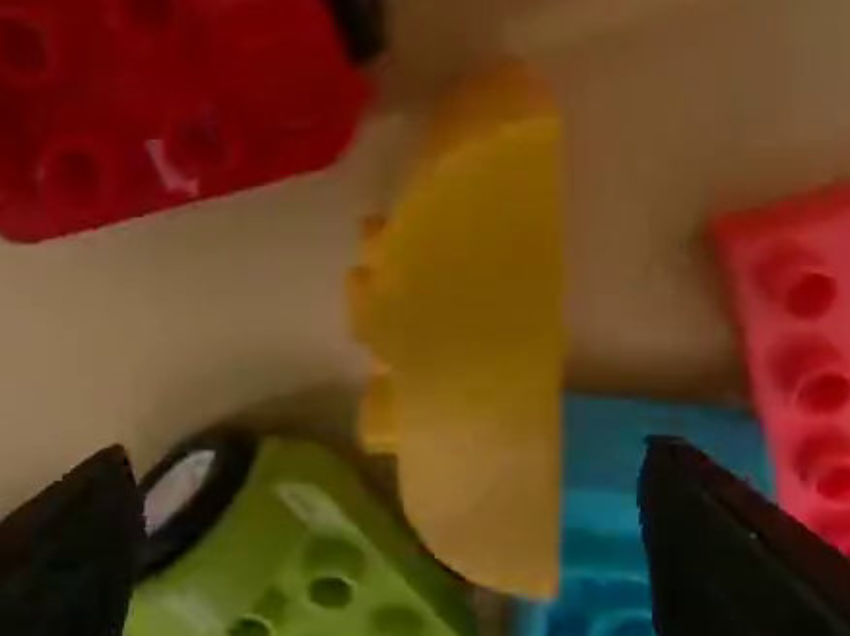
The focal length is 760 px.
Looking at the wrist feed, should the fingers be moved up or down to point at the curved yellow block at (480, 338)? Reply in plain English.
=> Looks like up.
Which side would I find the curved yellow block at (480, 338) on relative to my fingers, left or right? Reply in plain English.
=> Going by the photo, right.
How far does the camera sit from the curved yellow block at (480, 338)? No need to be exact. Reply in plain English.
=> Depth: 88 mm.
